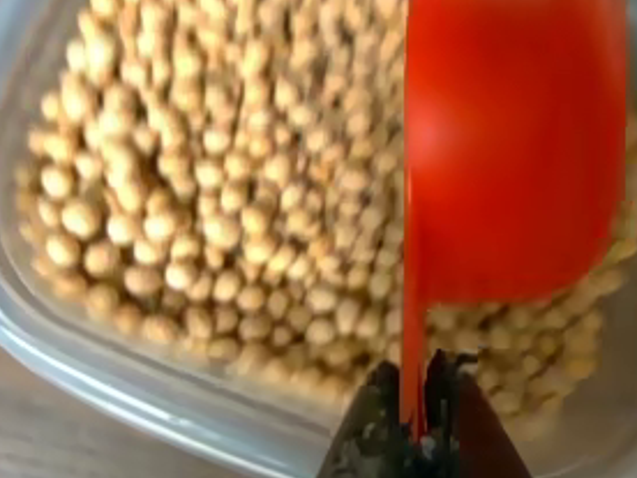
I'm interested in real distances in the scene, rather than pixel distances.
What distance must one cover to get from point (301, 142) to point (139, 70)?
0.039 m

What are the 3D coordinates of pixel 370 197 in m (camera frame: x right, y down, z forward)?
(0.013, -0.010, 0.180)

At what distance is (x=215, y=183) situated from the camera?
0.541 ft

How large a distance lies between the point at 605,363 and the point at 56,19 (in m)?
0.144

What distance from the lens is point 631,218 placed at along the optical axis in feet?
0.593

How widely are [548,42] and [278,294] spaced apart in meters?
0.096

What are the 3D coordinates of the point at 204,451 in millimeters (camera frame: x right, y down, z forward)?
(-20, 38, 143)

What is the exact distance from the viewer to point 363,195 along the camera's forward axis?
0.179 m

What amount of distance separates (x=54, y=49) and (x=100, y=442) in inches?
4.33

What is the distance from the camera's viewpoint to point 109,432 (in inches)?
8.43

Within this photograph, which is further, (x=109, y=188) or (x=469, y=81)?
(x=109, y=188)

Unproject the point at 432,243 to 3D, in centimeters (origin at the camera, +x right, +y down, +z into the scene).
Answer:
(1.5, 0.0, 9.9)

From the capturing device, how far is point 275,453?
144mm

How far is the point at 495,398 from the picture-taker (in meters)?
0.183

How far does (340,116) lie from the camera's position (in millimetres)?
175

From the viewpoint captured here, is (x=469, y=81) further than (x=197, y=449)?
No

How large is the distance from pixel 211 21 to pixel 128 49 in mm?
18

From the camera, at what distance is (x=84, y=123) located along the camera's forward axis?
15.8 cm

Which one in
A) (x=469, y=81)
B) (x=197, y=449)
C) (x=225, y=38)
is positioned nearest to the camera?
(x=469, y=81)

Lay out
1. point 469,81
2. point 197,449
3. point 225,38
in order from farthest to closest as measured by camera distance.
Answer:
point 225,38 > point 197,449 > point 469,81

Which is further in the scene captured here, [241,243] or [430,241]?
[241,243]

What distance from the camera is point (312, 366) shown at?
17.5 cm

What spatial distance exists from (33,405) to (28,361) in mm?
77
